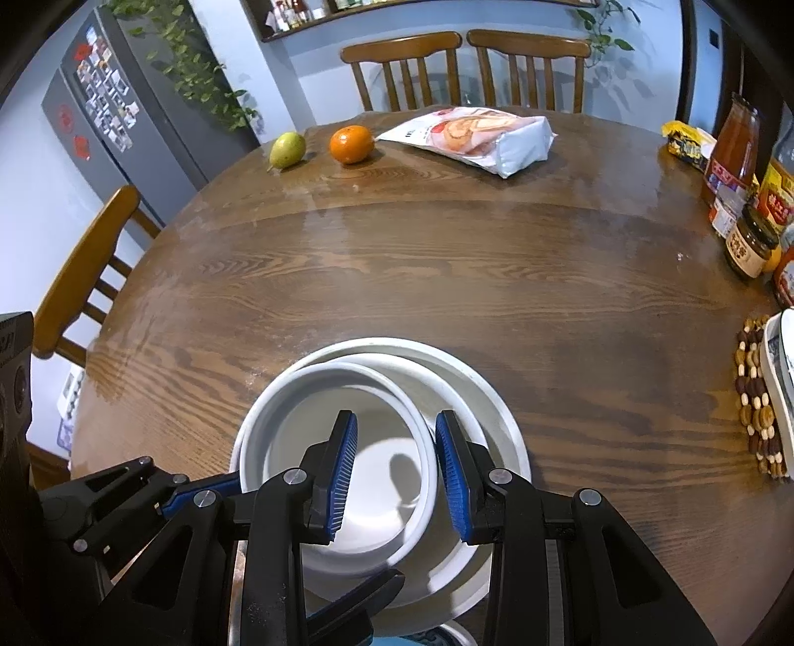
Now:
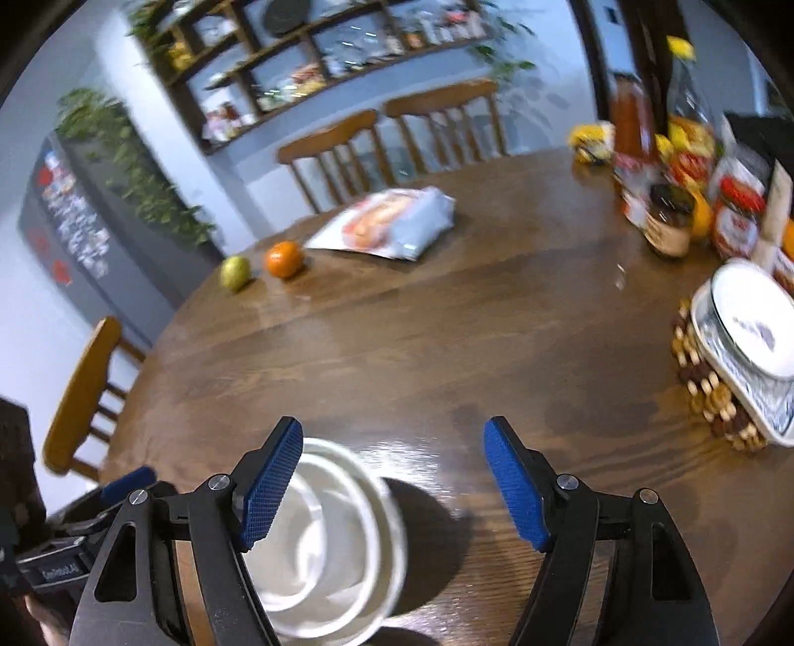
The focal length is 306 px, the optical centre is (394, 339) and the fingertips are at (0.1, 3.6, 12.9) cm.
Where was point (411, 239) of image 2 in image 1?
[510, 156]
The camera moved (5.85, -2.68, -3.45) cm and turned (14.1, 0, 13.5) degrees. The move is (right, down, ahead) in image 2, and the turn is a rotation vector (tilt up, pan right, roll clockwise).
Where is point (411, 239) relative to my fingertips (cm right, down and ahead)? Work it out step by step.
Same point in image 1: (510, 156)
Lens distortion: too large to triangulate
Depth: about 33.2 cm
Right of the camera: about 1.9 cm
Down from the camera: about -11.3 cm
From the fingertips = (right, down, depth) - fingertips = (1.9, -11.3, 33.2) - (0.1, 3.6, 12.9) = (1.8, -14.9, 20.3) cm
Between the fingers? no
